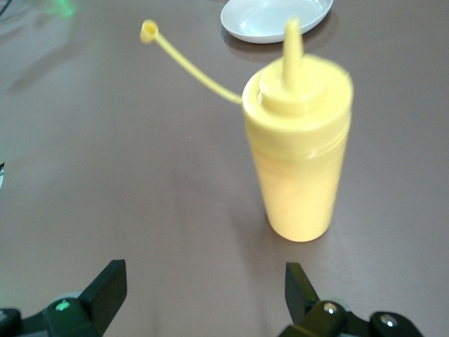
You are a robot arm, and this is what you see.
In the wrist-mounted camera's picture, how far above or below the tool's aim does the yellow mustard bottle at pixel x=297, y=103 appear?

Up: 9.5 centimetres

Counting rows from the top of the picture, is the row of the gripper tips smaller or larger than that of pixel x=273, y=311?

Smaller

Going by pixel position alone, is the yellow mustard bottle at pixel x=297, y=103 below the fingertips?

No

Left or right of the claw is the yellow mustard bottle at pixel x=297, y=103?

Right

